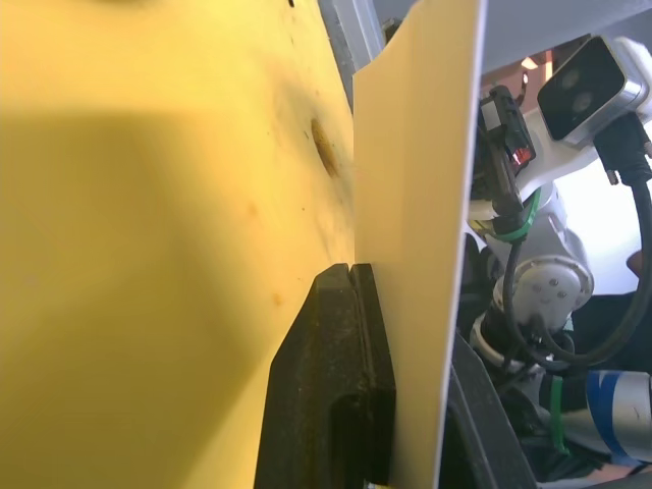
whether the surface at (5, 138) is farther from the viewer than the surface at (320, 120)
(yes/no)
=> No.
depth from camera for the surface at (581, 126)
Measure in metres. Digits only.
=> 0.201
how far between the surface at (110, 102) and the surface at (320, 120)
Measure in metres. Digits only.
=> 0.211
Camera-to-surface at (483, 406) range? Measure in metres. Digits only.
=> 0.060
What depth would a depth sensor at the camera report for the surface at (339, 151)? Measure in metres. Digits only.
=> 0.334
